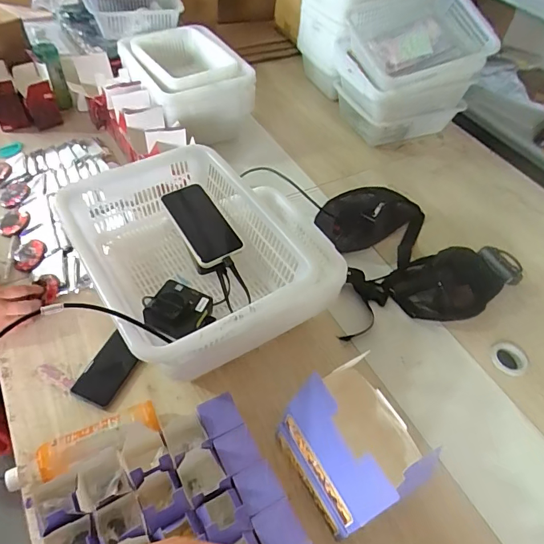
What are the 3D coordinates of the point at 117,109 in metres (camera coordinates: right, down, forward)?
(-0.392, -0.412, 1.075)

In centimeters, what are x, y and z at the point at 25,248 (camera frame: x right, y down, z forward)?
(-53.1, -5.1, 91.1)

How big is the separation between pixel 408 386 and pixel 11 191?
0.997 metres

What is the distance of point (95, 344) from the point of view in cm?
78.5

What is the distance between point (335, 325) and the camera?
2.755ft

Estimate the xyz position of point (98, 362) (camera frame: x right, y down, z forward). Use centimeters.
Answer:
(-31.6, 16.6, 77.1)

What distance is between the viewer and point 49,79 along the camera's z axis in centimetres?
113.1

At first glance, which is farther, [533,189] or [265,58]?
[265,58]

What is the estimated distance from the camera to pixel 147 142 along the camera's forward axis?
0.959m

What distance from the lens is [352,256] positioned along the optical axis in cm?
97.9

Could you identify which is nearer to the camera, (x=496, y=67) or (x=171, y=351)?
(x=171, y=351)

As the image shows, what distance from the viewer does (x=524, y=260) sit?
40.54 inches

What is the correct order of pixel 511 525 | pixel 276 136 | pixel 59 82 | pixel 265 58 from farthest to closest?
pixel 265 58 > pixel 276 136 > pixel 59 82 > pixel 511 525

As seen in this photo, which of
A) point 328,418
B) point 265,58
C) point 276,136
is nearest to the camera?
point 328,418

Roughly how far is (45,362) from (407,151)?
114.4cm

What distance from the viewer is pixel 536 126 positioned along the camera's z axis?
1.717 meters

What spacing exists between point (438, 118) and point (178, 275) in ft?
3.378

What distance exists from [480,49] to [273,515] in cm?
119.4

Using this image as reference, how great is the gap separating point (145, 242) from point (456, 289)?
0.644 metres

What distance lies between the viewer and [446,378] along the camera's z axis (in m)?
0.810

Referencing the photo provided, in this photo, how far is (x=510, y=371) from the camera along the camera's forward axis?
0.842 m

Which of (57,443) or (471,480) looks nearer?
(57,443)

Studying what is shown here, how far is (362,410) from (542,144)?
1.553m
